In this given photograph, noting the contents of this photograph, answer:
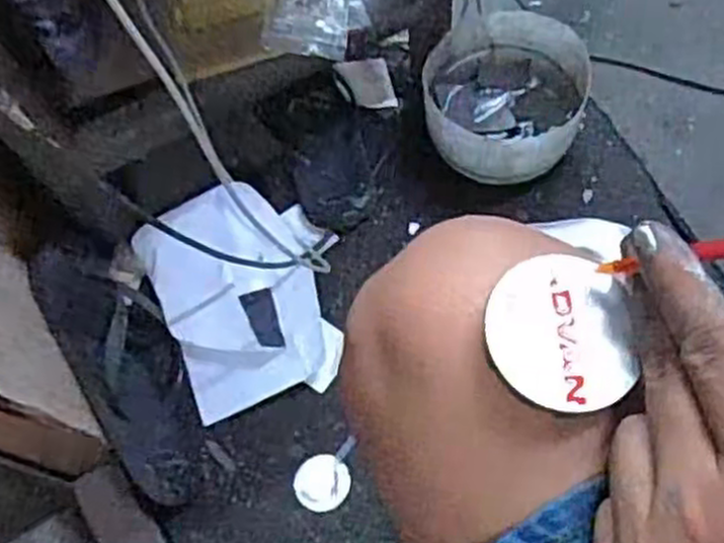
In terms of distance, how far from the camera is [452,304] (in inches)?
11.67

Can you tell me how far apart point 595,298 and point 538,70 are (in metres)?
0.591

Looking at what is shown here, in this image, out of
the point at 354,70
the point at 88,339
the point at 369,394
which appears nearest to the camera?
the point at 369,394

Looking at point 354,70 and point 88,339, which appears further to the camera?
point 354,70

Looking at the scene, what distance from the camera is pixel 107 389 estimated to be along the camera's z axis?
0.696 metres

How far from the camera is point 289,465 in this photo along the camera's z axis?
733 mm

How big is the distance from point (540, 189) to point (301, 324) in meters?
0.268

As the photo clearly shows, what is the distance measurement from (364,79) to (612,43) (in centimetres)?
27.4

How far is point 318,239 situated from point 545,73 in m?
0.285

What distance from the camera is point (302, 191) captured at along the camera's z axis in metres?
0.806

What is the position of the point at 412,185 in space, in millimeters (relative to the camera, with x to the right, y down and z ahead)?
(54, -84, 814)

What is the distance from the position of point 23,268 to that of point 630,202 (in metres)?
0.548

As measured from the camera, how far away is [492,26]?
2.572 ft

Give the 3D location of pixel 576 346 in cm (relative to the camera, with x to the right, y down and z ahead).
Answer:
(7.5, 2.6, 27.3)

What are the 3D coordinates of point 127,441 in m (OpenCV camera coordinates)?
(-0.185, 0.138, 0.683)

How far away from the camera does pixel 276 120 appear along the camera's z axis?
32.38 inches

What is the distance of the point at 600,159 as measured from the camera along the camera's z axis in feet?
2.653

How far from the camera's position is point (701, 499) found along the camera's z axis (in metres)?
0.224

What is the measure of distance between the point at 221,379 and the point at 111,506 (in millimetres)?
134

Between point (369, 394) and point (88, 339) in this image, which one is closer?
point (369, 394)

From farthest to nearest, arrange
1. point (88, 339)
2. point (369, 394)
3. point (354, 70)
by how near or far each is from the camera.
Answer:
1. point (354, 70)
2. point (88, 339)
3. point (369, 394)

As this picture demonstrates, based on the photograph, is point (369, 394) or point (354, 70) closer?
point (369, 394)

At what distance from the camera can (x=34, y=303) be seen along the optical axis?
2.248 ft
